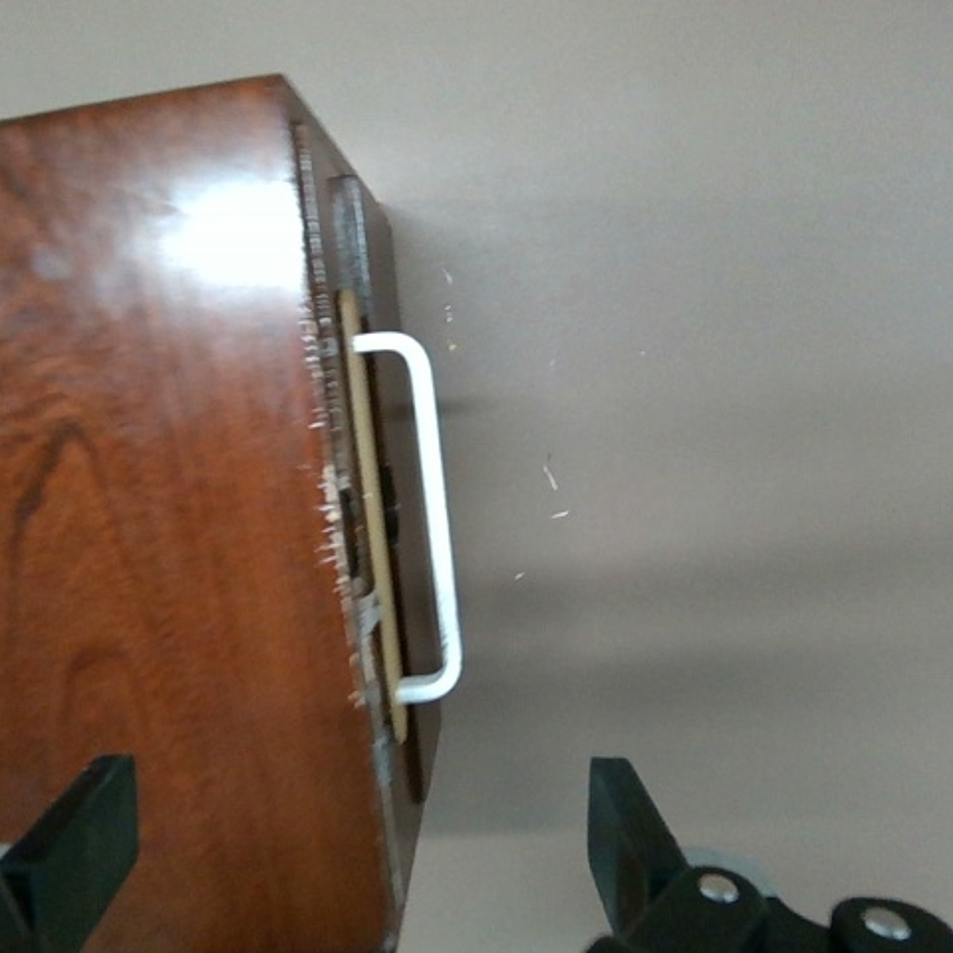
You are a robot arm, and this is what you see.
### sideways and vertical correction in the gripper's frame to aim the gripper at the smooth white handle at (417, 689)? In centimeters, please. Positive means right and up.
1.2, -4.6

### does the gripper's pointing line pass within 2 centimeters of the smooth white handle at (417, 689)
No.

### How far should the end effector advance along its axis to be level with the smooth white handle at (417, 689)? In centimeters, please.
18.0

